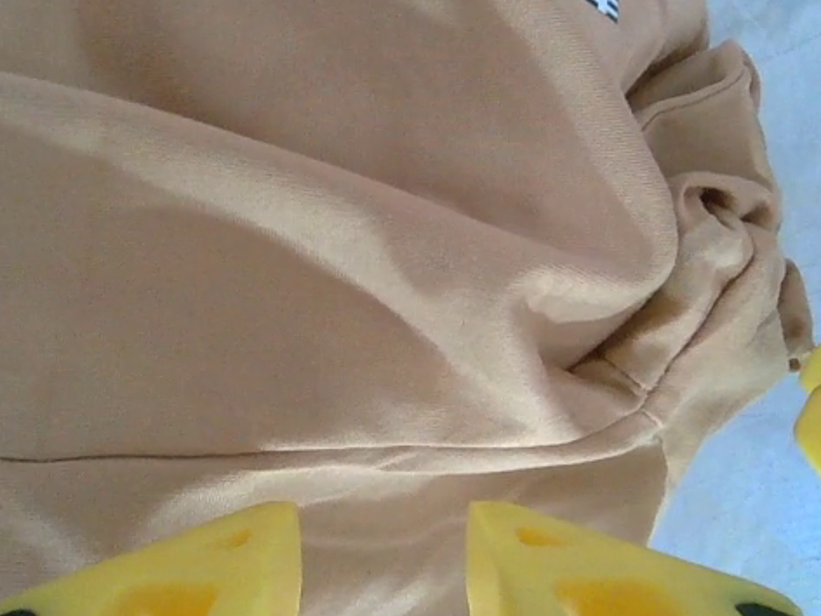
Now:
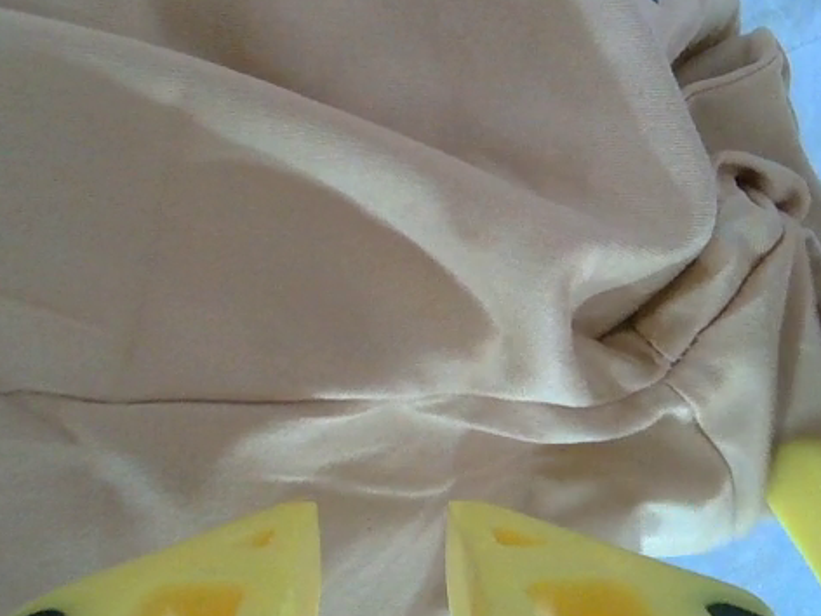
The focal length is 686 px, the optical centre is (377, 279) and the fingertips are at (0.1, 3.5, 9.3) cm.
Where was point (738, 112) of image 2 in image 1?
[704, 130]
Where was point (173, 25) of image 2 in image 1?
[94, 65]
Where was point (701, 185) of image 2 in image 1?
[655, 209]
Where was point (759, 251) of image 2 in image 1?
[728, 274]
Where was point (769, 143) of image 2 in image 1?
[736, 160]
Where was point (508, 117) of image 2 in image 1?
[453, 147]
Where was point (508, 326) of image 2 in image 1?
[464, 363]
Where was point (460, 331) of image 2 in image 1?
[410, 373]
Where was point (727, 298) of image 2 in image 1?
[698, 323]
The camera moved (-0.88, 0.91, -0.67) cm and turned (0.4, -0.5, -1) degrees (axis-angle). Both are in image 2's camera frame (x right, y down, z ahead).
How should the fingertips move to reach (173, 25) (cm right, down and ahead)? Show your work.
Same point in image 1: (94, 65)
Lens distortion: small
Corrected for the turn = (94, 65) rotated by (-0.4, 0.5, 1) degrees = (105, 66)
Shift in x = 105 − 173 = -68 px
Pixels from centre = 105 − 377 = -272 px
Depth = (focal length × move right − pixels from centre × move ahead) ÷ shift = (686 × (-0.88) − (-272) × (-0.67)) ÷ (-68) = (-603.68 − 182.24) ÷ (-68) = -785.92 ÷ (-68) = 11.6 cm
Right of the camera = (x − centre x) × depth ÷ focal length = (173 − 377) × 11.6 ÷ 686 = -3.4 cm
Down from the camera = (y − centre y) × depth ÷ focal length = (25 − 279) × 11.6 ÷ 686 = -4.3 cm
Offset = (right, down, depth) − fingertips = (-3.4, -4.3, 11.6) − (0.1, 3.5, 9.3) = (-3.5, -7.8, 2.3) cm
Is that point where the fingertips would close? no
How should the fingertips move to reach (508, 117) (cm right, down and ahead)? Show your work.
Same point in image 1: (453, 147)
Lens distortion: small
Corrected for the turn = (453, 147) rotated by (-0.4, 0.5, 1) degrees = (461, 153)
Shift in x = 461 − 508 = -47 px
Pixels from centre = 461 − 377 = 84 px
Depth = (focal length × move right − pixels from centre × move ahead) ÷ shift = (686 × (-0.88) − 84 × (-0.67)) ÷ (-47) = (-603.68 − (-56.28)) ÷ (-47) = -547.4 ÷ (-47) = 11.6 cm
Right of the camera = (x − centre x) × depth ÷ focal length = (508 − 377) × 11.6 ÷ 686 = 2.2 cm
Down from the camera = (y − centre y) × depth ÷ focal length = (117 − 279) × 11.6 ÷ 686 = -2.7 cm
Offset = (right, down, depth) − fingertips = (2.2, -2.7, 11.6) − (0.1, 3.5, 9.3) = (2.1, -6.2, 2.3) cm
Is that point where the fingertips would close? no
